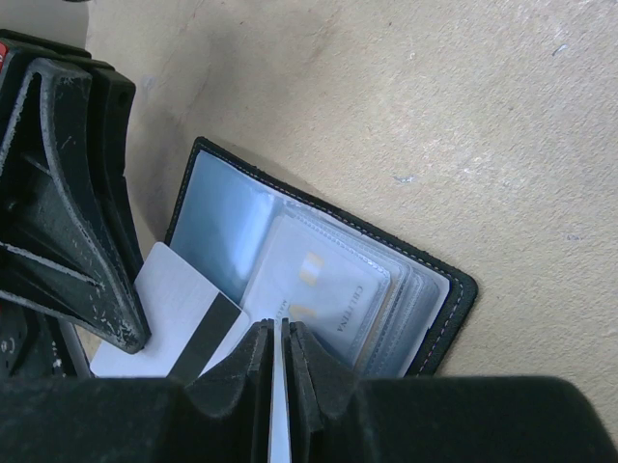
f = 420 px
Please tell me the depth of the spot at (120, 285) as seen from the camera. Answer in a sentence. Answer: The z-distance from the camera to the spot at (120, 285) is 17.6 centimetres.
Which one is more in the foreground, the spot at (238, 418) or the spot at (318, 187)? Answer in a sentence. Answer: Of the spot at (238, 418) and the spot at (318, 187), the camera is closer to the spot at (238, 418).
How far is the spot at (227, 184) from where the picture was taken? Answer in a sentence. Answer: By my estimate, the spot at (227, 184) is 19.4 centimetres from the camera.
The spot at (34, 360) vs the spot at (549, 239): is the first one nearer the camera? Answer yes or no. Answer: no
